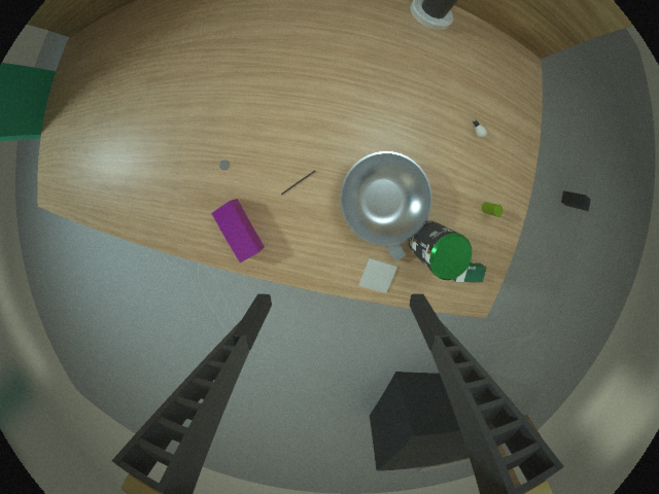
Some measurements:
* **lens-to-coin seen at (223, 165) distance:** 15in.
* **the can seen at (442, 250) depth (from camera):** 12in.
* **depth to the bowl seen at (385, 199):** 15in.
* **the tile seen at (377, 275) distance to camera:** 17in.
* **est. distance the surface at (165, 362) to the bowl seen at (385, 199):** 81in.
* **depth reading for the block seen at (395, 251):** 16in.
* **direct distance the surface at (526, 281)–the tile seen at (377, 275):** 58in.
